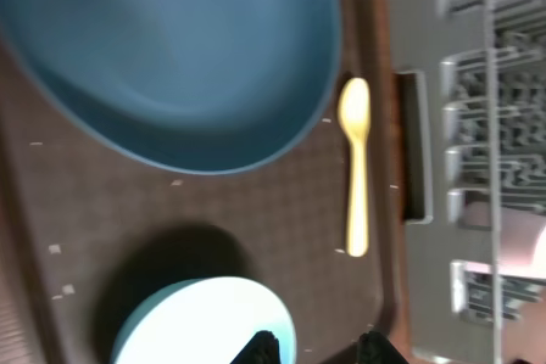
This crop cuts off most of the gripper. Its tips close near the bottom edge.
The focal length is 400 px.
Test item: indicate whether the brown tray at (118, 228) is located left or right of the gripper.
left
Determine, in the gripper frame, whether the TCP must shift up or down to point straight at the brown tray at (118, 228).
down
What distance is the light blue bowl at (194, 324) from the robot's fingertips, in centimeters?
20.2cm
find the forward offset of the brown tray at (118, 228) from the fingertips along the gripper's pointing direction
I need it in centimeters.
14.3cm
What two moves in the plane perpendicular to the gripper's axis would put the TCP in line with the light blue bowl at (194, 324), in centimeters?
left by 8.3cm, down by 11.9cm
